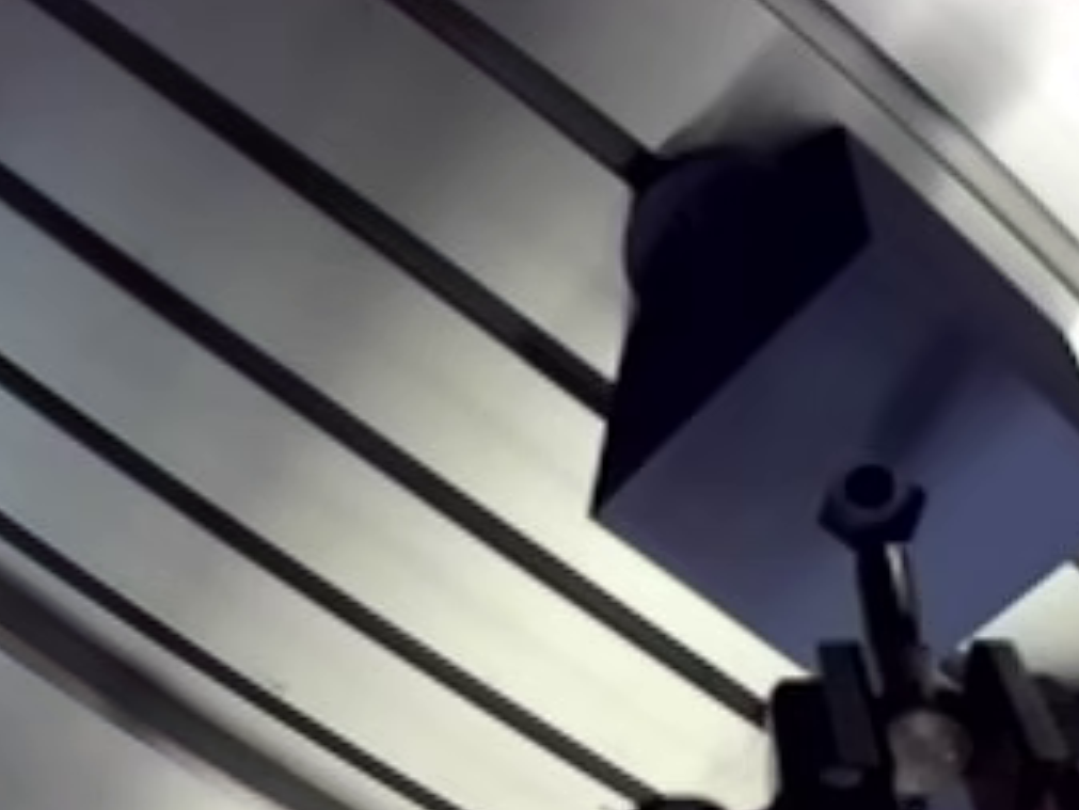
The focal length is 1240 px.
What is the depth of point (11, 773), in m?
0.369
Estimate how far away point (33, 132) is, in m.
0.251
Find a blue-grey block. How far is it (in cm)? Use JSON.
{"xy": [837, 347], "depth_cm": 20.5}
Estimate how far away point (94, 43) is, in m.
0.241
